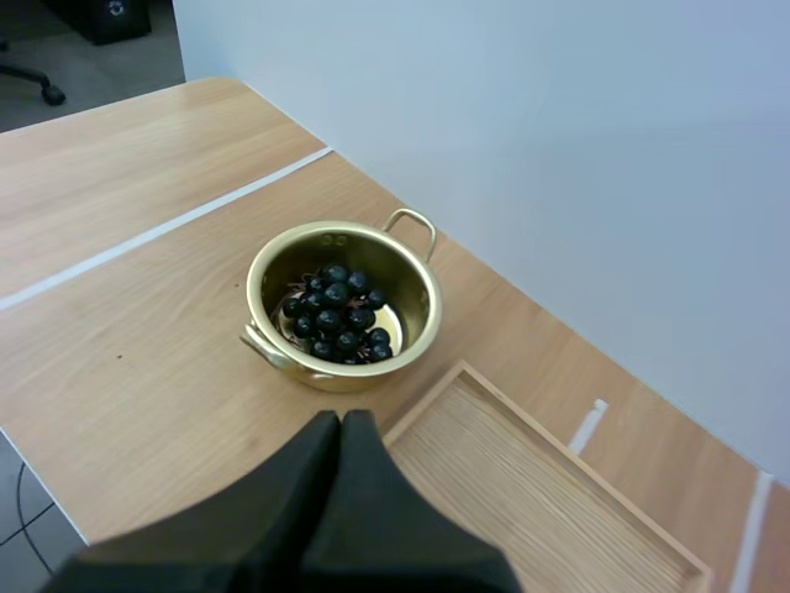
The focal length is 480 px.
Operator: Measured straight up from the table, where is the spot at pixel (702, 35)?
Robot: 11in
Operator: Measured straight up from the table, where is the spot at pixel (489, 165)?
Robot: 4in
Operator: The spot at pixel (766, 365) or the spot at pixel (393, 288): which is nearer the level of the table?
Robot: the spot at pixel (393, 288)
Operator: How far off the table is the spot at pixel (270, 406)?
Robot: 0in
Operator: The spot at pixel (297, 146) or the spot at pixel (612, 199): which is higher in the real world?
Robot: the spot at pixel (612, 199)
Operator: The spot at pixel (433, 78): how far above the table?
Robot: 6in
